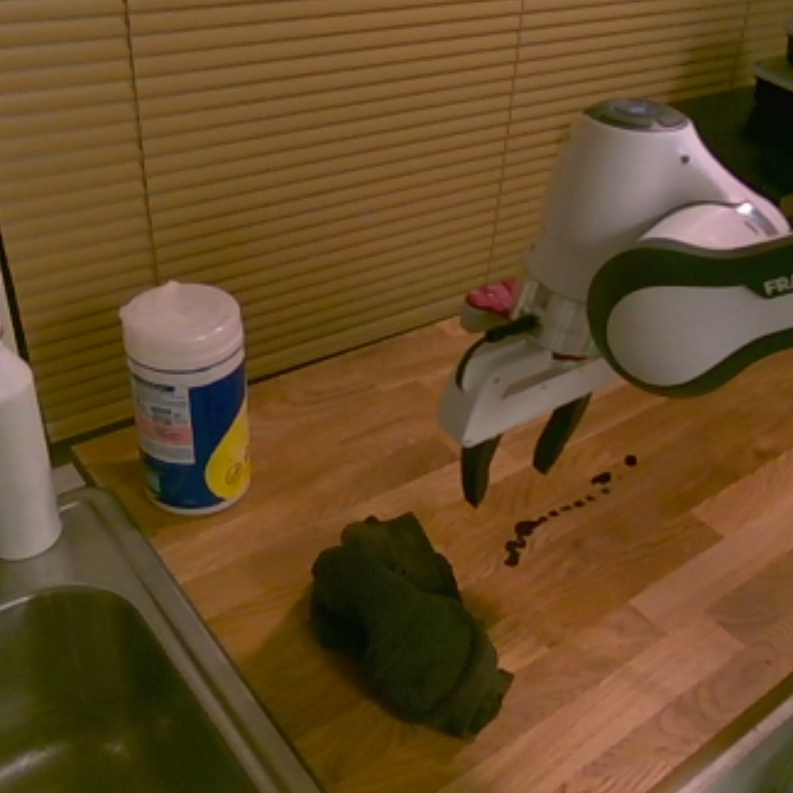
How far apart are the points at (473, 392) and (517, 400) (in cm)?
4.5
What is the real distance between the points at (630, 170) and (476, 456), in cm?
27.5
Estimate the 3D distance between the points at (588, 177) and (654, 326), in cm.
13.1
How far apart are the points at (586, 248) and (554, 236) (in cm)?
2.7
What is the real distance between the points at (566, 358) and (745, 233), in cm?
17.6
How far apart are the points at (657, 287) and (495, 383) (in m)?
0.172
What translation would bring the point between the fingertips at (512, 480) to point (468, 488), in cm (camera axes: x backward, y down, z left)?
3.1, 0.3, 3.9
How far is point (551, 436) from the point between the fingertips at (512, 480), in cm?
5.2
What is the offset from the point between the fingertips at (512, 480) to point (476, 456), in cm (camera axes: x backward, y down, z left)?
6.3, -2.7, 3.4
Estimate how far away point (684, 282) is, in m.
0.557
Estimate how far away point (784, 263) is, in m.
0.533
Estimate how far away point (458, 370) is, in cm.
71.5
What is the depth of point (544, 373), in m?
0.745
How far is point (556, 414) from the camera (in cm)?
84.9
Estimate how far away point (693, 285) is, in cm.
55.5
